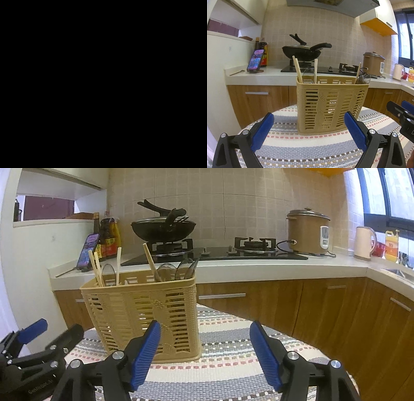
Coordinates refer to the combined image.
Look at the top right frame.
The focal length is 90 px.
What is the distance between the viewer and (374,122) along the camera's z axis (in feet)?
0.832

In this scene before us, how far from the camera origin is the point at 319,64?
1022mm

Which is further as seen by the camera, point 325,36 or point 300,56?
point 325,36

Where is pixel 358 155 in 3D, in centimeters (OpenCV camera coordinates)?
(11.8, 17.0, 14.3)

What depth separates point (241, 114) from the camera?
43.9cm

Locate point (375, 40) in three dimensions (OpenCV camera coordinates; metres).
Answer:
(1.009, -0.699, 1.013)

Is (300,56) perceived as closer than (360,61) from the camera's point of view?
Yes

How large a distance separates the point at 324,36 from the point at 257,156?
1116 millimetres

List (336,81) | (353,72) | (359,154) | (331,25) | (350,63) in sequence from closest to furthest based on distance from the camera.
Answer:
(359,154) < (336,81) < (353,72) < (331,25) < (350,63)

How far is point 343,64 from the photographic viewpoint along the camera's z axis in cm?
77.8

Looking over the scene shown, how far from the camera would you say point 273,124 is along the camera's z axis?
239 millimetres

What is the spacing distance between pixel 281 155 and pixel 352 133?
0.166 m

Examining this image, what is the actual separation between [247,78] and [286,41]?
0.682m

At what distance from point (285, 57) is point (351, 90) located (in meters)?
0.895

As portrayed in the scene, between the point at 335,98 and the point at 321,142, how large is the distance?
0.395 feet

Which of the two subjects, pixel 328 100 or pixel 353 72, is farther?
pixel 353 72

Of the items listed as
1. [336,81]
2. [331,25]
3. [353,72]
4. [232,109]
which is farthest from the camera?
[331,25]

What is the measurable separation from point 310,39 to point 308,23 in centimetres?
21.0

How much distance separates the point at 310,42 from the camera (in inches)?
36.91

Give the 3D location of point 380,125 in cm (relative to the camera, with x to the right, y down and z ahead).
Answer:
(25.8, 14.9, 23.2)

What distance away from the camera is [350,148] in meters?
0.170

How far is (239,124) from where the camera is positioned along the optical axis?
0.458 metres

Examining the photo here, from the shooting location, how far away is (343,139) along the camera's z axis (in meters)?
0.202
